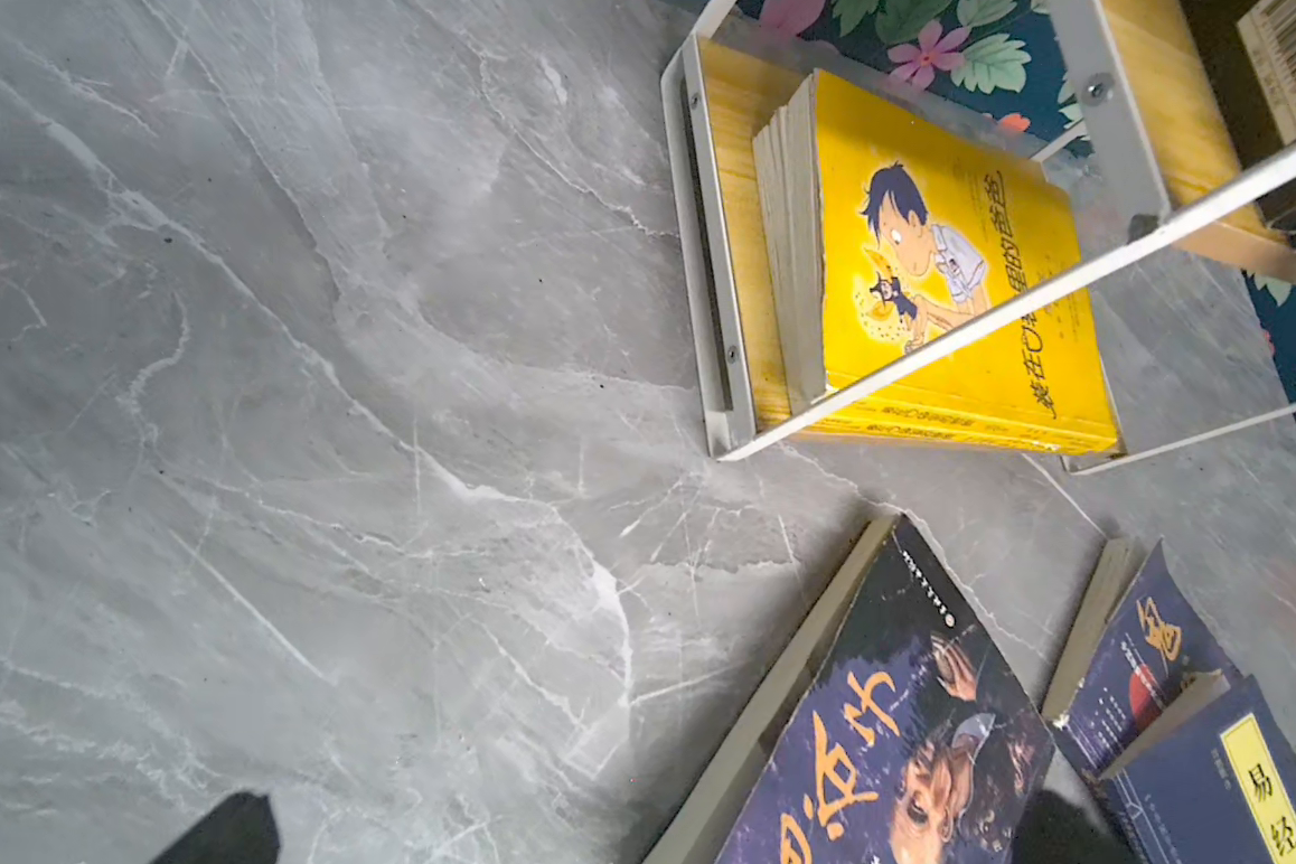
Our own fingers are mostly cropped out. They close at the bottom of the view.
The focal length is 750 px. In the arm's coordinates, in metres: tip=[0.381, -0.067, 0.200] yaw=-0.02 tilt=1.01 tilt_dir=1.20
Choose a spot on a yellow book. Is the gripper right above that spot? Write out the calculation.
Yellow book: at (919, 224)
Where the gripper would land: (362, 820)
Error right in the image: about 0.210 m
Error up in the image: about 0.240 m
Image right, in the arm's axes = (cos(yaw), sin(yaw)) = (cos(-0.02), sin(-0.02)) = (1.000, -0.020)
Image up, in the arm's axes = (-sin(yaw), cos(yaw)) = (0.020, 1.000)
Move = error right * image right + error up * image up = 0.210 * (1.000, -0.020) + 0.240 * (0.020, 1.000) = (0.215, 0.236) m
Target = tip + move = (0.381, -0.067) + (0.215, 0.236) = (0.596, 0.169) m
Distance to move = sqrt(0.215^2 + 0.236^2) = 0.319 m
Lined up (within 0.02 m)? 0.319 >= 0.02, so no
